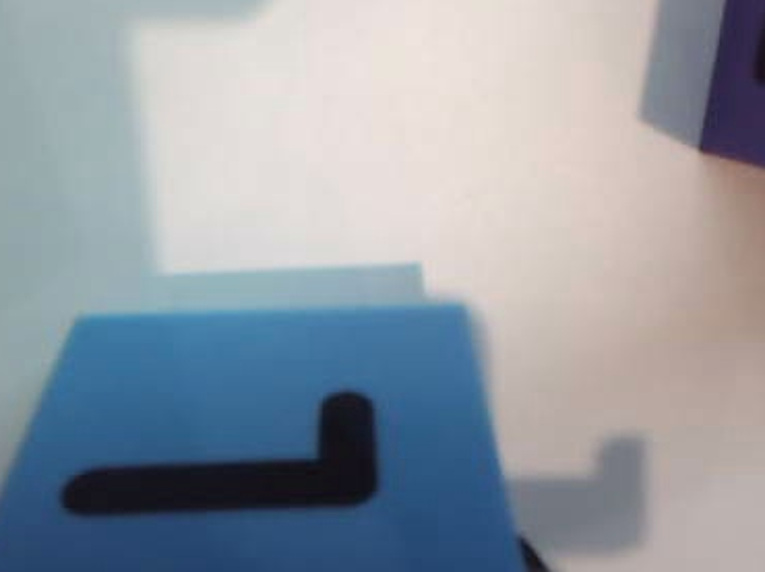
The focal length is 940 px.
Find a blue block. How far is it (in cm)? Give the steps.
Location: (253, 498)
Edge pixels: (1, 497), (503, 497)
Span in the image = 503 - 1 = 502 px
Physical span: about 4.8 cm
Distance from the camera = focal length * physical span / span in the image = 940 * 4.8 / 502 = 9.0 cm
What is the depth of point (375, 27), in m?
0.132
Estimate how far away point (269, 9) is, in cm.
13.1
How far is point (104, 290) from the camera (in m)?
0.136
